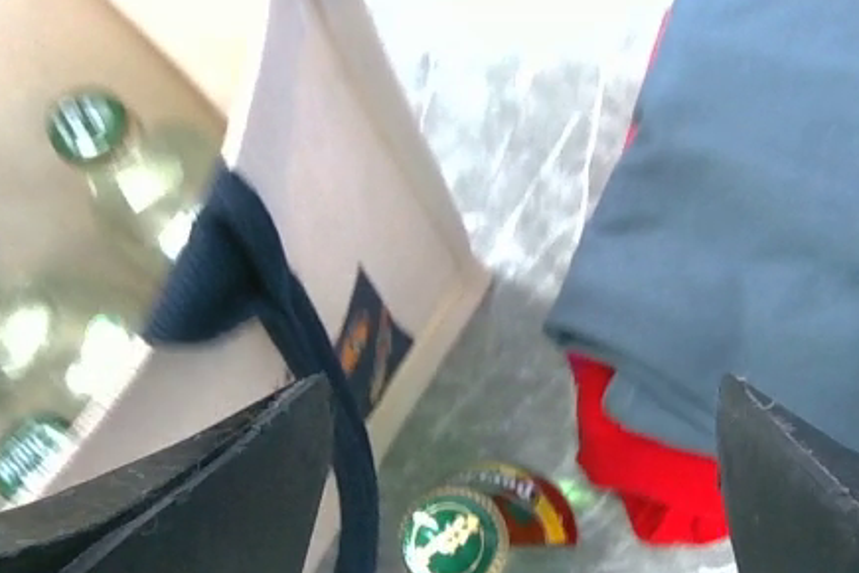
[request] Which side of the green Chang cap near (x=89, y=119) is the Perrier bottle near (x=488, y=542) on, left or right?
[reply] right
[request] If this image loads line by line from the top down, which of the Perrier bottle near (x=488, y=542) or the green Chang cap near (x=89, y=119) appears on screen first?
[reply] the green Chang cap
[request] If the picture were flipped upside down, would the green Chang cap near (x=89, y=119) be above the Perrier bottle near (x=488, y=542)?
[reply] no
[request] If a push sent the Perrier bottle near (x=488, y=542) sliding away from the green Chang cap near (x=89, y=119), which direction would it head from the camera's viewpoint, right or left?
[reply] right
